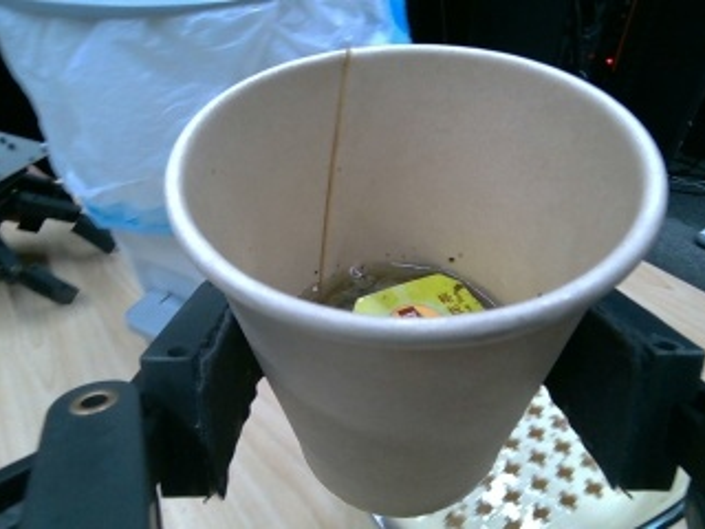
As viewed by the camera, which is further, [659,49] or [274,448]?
[659,49]

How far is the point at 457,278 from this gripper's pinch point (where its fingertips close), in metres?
0.024

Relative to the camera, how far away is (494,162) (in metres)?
0.094

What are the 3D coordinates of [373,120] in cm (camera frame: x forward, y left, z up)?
(9.7, -0.4, 2.9)

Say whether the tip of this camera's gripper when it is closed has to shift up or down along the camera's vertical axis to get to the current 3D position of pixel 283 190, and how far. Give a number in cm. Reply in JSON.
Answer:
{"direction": "up", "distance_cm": 2.1}

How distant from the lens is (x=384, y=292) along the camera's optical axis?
13.2cm

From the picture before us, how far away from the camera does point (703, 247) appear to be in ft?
4.866

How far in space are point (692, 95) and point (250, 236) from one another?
1.776 meters

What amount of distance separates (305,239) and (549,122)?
0.190 ft

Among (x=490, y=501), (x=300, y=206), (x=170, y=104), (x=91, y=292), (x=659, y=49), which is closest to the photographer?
(x=300, y=206)

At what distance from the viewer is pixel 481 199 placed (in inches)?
4.05

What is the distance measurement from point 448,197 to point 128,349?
1.115ft

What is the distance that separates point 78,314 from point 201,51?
282mm

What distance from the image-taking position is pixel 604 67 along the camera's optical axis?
6.169ft

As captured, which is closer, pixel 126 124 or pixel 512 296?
pixel 512 296

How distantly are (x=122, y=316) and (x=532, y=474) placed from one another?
1.124ft

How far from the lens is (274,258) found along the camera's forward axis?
4.02 inches

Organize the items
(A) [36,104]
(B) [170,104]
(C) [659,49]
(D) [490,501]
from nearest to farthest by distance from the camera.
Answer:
(D) [490,501] → (B) [170,104] → (A) [36,104] → (C) [659,49]

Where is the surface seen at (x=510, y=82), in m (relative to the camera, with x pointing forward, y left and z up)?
(0.085, -0.028, 0.033)

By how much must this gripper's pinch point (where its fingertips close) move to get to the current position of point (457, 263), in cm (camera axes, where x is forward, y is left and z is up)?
(1.2, -1.7, 0.7)

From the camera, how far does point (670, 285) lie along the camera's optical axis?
415 mm

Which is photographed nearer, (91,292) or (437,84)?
(437,84)

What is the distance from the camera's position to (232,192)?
0.274 ft

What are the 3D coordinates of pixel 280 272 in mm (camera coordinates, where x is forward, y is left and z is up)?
(108, 16, -2)

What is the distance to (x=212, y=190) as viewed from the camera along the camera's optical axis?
7.7 centimetres

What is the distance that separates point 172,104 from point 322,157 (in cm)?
16.6

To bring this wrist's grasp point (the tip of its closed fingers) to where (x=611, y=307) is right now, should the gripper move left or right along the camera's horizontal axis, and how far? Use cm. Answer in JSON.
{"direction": "right", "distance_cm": 3.3}
